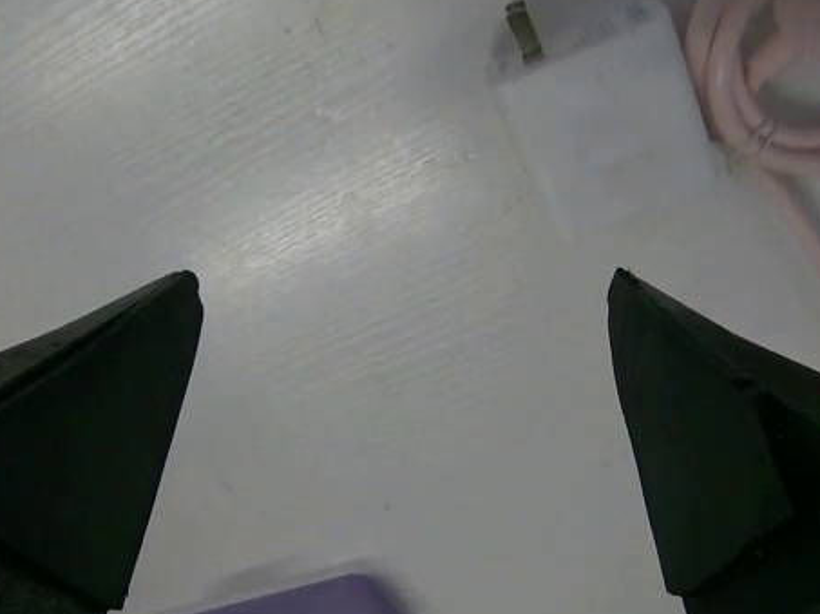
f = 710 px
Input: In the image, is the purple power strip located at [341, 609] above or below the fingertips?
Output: The purple power strip located at [341, 609] appears below the fingertips in the image.
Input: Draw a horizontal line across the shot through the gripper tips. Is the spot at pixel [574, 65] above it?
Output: Yes.
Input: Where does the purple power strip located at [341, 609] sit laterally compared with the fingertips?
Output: For the purple power strip located at [341, 609]: 36 millimetres to the left.
